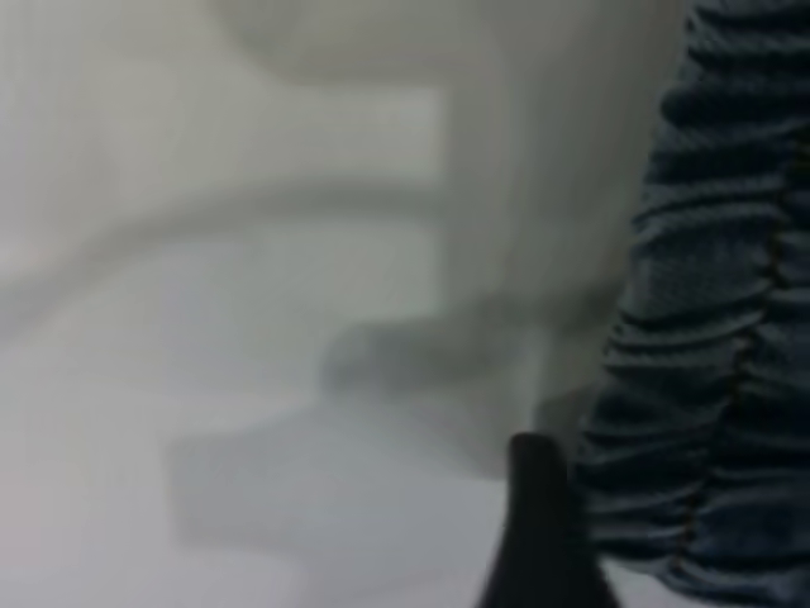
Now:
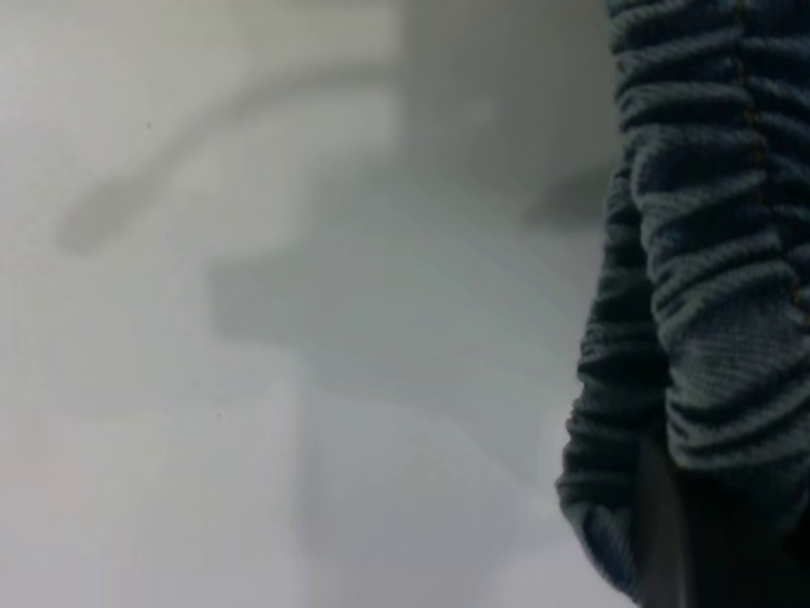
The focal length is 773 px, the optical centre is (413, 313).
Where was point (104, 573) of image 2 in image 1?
out of view
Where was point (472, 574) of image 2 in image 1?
out of view
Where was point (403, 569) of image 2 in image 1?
out of view
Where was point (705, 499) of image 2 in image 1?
on the gripper
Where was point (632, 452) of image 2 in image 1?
on the gripper
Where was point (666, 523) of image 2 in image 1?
on the gripper
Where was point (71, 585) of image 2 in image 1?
out of view
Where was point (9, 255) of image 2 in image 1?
out of view
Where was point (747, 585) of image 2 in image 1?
on the gripper
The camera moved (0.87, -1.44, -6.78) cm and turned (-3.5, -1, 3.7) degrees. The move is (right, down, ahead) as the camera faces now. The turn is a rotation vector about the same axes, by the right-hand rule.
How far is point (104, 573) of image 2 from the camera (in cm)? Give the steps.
Same point in image 1: out of view, so can't triangulate
Depth by eye ≈ 30.0 cm
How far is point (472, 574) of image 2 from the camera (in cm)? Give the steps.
Same point in image 1: out of view, so can't triangulate
Depth by eye ≈ 30.1 cm
